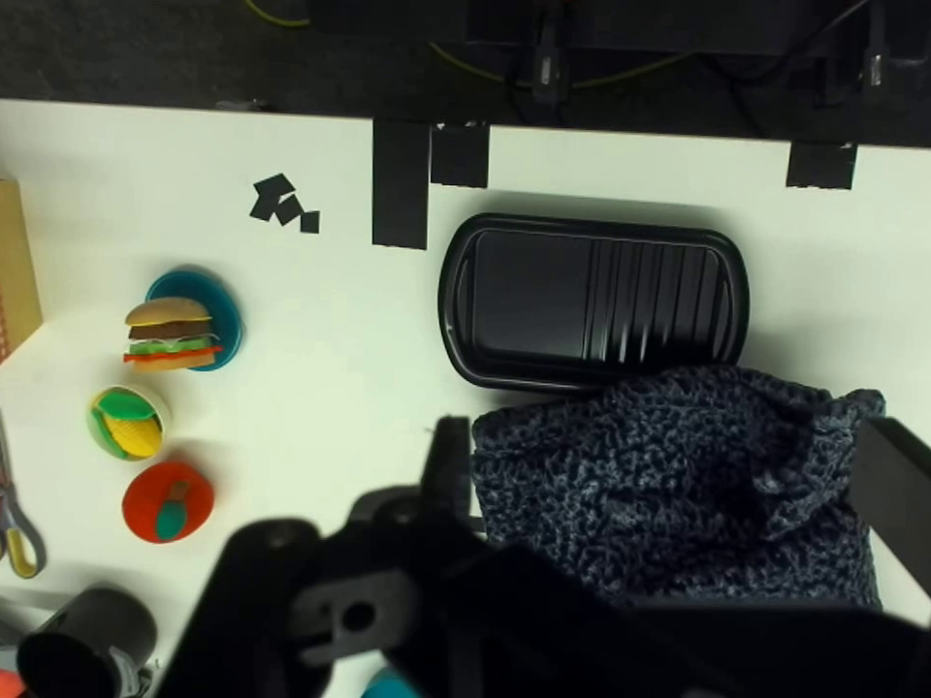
| the black tray at (528,291) width across (metres) | 0.145 |
| the black tray at (528,291) long side (metres) | 0.263 |
| straight-line distance the blanket at (616,485) to the black tray at (528,291) (metres) | 0.184 |
